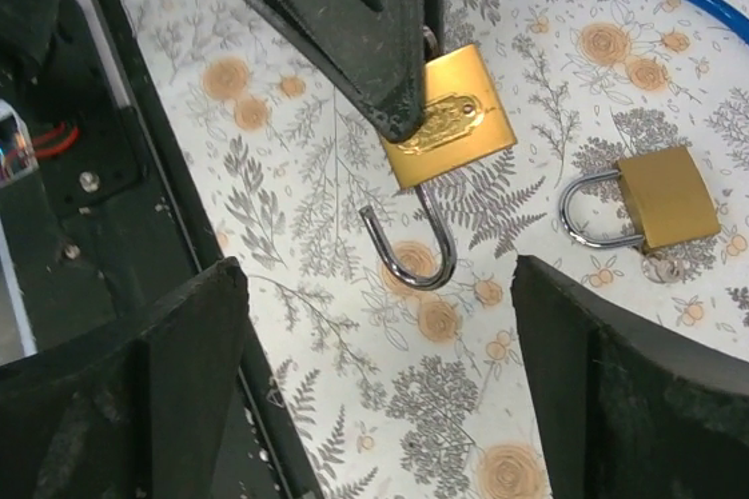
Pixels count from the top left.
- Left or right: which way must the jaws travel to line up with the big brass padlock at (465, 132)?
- From what I can see, right.
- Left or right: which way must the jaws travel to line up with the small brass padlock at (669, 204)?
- From what I can see, right.
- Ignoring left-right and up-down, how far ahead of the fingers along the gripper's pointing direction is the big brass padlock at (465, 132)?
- About 3.7 cm, forward only.
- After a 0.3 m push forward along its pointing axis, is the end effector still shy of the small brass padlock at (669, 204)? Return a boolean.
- False
